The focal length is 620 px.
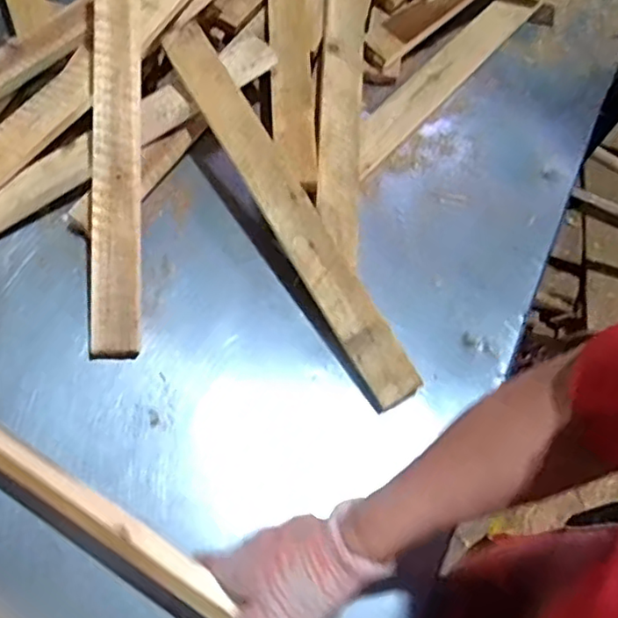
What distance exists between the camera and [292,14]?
844 millimetres

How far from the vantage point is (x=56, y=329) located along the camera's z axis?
65.1cm

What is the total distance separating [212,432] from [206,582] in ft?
0.570

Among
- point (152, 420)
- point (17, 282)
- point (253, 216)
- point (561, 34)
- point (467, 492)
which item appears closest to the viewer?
point (467, 492)

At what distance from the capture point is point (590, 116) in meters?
0.944

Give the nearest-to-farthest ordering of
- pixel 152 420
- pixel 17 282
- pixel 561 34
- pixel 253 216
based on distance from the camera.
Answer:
pixel 152 420 < pixel 17 282 < pixel 253 216 < pixel 561 34

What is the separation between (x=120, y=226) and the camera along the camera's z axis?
0.647 m

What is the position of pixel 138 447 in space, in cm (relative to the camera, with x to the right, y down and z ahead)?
(-16.9, 13.6, 59.6)

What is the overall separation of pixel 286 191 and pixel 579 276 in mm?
803

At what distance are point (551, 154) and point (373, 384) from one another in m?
0.448

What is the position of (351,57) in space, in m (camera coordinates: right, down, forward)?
(0.052, -0.328, 0.833)

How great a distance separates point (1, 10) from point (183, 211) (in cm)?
44.9

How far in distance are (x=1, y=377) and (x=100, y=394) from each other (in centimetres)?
10.5

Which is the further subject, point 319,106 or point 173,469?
point 319,106

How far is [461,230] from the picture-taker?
799mm

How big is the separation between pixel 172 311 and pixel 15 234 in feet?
0.708

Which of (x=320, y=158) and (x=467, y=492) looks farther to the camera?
(x=320, y=158)

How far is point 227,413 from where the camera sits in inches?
25.18

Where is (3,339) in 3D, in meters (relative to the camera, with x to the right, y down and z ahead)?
(-0.329, 0.033, 0.638)

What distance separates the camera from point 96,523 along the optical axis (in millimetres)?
500

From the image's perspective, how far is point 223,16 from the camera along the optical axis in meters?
0.866

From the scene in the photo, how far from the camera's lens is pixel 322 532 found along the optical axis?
457 millimetres

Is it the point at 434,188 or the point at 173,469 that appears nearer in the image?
the point at 173,469
